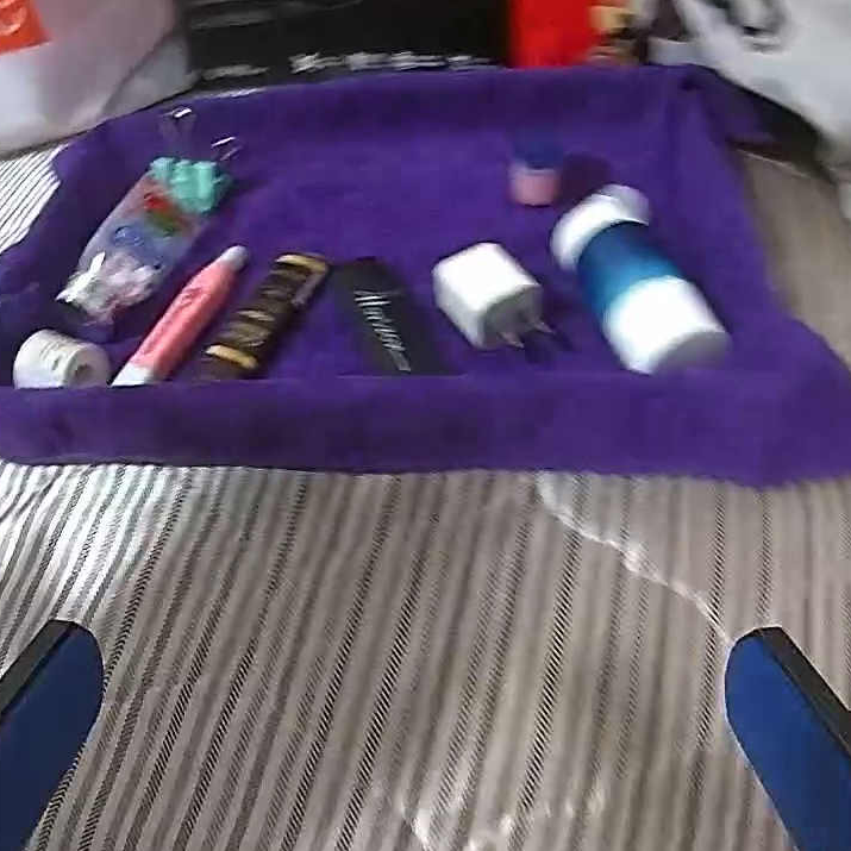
From the image, the width of the white charger is estimated at 41 millimeters.
The estimated distance from the purple towel at pixel [281, 431] to the white charger at pixel [486, 296] is 86 millimeters.
The black lighter at pixel [395, 332] and the blue-white bottle at pixel [639, 292] are 91 millimeters apart.
